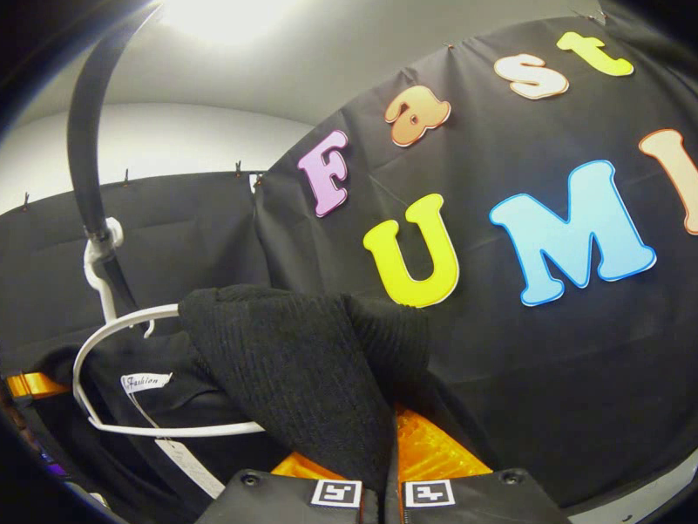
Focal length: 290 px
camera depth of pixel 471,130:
27.3 in.
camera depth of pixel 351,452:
3.3 in.
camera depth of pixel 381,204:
35.3 in.
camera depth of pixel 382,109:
37.2 in.
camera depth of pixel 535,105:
21.3 in.
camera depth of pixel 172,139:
84.7 in.
